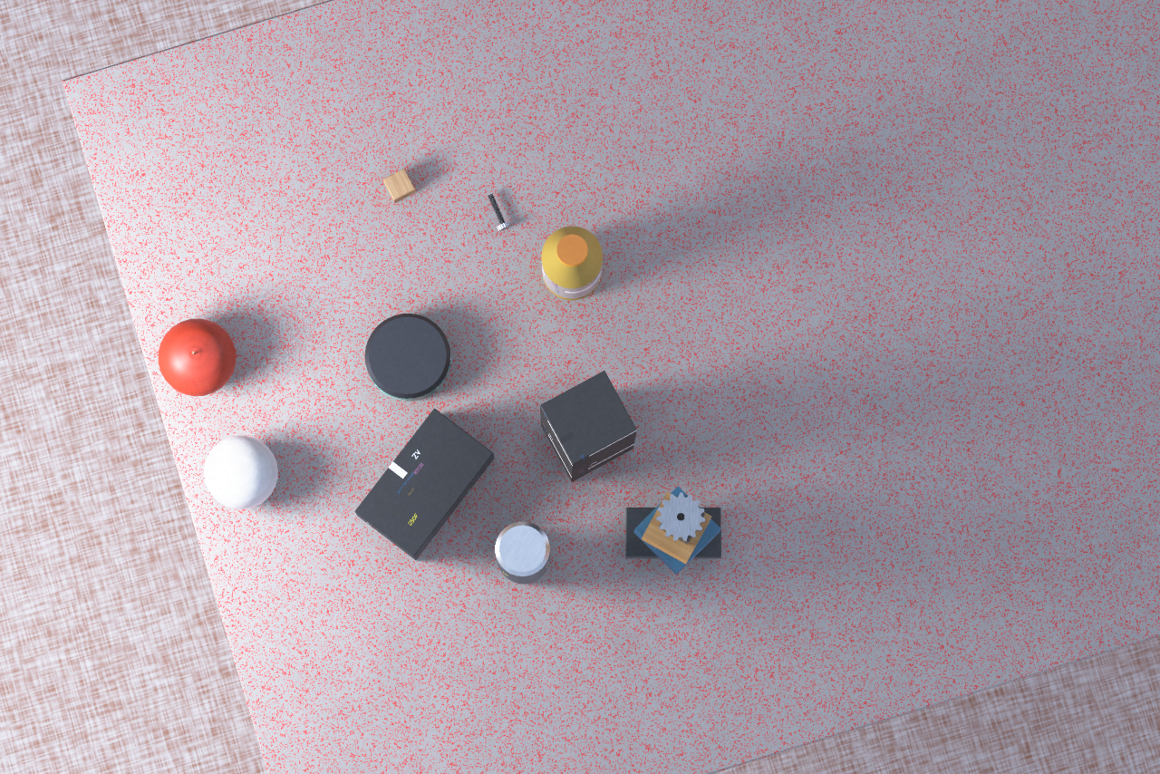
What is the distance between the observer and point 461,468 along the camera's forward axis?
4.246 m

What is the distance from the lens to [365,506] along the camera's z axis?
166.98 inches

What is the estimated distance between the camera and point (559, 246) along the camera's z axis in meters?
4.174

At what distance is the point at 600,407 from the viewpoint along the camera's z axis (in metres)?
4.108

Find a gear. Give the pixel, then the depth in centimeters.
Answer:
[684,509], 412.5 centimeters

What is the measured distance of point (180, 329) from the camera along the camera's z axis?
13.979 ft

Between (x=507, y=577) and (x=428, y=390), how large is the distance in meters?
0.202

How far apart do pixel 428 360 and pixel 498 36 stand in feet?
1.117

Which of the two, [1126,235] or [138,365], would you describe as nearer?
[1126,235]

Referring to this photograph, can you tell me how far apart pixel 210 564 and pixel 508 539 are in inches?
12.87

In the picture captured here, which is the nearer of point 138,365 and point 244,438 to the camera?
point 244,438

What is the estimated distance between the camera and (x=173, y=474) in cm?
497.7

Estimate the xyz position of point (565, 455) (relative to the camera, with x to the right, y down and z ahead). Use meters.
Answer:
(-0.013, 0.065, 4.128)

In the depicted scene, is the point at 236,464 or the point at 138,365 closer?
the point at 236,464

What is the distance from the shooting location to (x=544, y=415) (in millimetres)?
4133

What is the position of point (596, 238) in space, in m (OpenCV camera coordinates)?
(0.016, -0.145, 4.222)

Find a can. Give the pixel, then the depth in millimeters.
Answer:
(523, 552), 4165 millimeters

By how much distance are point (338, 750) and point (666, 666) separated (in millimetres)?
335

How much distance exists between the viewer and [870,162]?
4.341 meters
